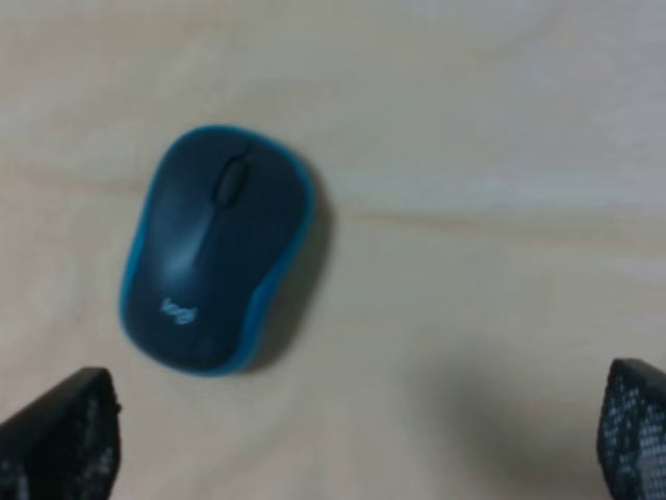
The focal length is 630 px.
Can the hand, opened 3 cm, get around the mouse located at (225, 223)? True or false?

false

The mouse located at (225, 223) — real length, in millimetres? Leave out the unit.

92

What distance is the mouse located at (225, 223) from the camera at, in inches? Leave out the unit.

8.7

